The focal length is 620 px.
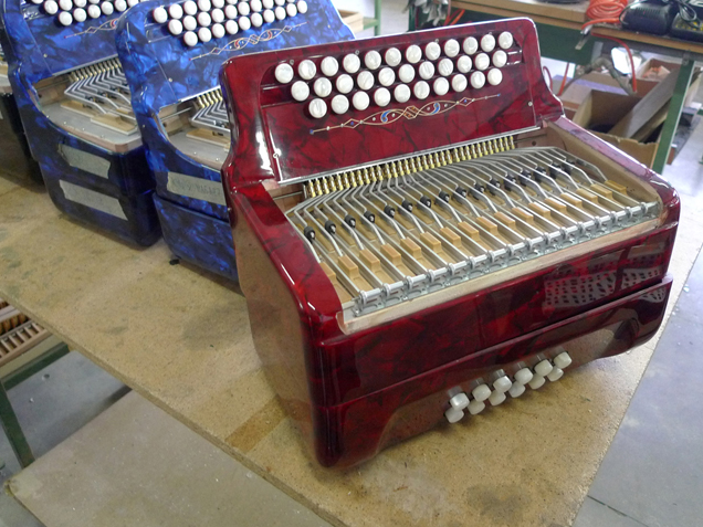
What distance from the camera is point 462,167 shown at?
3.68ft

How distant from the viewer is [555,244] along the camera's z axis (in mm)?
905

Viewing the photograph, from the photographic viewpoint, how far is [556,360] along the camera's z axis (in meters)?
1.03

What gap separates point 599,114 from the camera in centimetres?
280

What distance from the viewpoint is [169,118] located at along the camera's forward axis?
127 centimetres

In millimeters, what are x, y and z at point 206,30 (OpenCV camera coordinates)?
(-310, -499, 1328)

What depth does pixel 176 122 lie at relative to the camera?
128 centimetres

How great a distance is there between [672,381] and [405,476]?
1642 mm

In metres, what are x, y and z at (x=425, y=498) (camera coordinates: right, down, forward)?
(0.11, 0.34, 0.90)

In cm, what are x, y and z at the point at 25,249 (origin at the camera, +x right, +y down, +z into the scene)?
(-74, -3, 144)

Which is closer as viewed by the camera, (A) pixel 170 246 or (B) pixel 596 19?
(A) pixel 170 246

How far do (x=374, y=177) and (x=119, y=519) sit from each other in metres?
1.22

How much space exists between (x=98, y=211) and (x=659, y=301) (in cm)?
116

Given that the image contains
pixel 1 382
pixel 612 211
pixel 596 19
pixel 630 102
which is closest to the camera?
pixel 612 211

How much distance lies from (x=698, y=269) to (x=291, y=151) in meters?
2.36

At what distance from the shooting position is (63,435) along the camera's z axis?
212 cm

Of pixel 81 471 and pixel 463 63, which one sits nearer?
pixel 463 63

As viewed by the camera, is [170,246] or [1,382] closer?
[170,246]

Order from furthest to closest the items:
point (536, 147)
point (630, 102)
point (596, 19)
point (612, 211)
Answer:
point (630, 102) > point (596, 19) > point (536, 147) > point (612, 211)

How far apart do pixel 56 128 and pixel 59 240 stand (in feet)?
0.91

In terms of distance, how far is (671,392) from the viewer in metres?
2.14

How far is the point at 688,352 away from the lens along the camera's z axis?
7.52 feet

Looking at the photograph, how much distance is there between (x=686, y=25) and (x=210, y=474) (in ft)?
7.01
